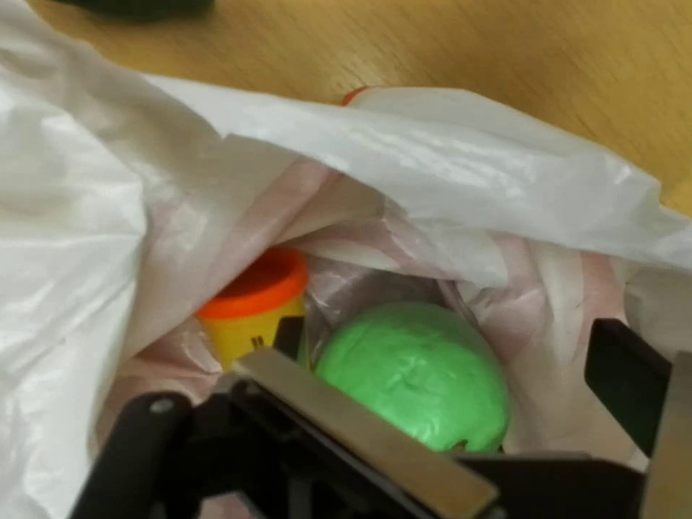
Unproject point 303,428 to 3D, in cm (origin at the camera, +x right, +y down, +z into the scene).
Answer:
(-0.7, 2.9, 9.1)

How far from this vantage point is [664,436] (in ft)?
0.299

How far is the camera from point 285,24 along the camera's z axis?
0.215 metres

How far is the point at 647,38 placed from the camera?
0.796 ft

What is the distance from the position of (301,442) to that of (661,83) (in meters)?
0.251

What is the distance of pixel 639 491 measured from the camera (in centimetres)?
8.4

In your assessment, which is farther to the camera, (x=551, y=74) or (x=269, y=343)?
(x=551, y=74)

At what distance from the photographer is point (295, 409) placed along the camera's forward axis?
0.100 metres

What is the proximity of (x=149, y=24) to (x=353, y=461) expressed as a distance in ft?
0.629

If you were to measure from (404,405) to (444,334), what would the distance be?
0.031 metres

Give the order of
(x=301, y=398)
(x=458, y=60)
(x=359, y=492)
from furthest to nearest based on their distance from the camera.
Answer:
(x=458, y=60) → (x=301, y=398) → (x=359, y=492)

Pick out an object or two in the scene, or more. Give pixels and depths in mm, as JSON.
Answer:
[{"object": "green ball", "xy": [414, 375], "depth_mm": 183}]

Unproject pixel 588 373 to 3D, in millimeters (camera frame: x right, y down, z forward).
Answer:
(75, 35, 162)

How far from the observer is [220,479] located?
0.110 m

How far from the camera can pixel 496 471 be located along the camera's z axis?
3.52 inches

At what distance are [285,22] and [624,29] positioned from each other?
0.502 feet

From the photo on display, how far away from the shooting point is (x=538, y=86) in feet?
0.789

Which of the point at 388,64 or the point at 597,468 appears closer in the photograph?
the point at 597,468
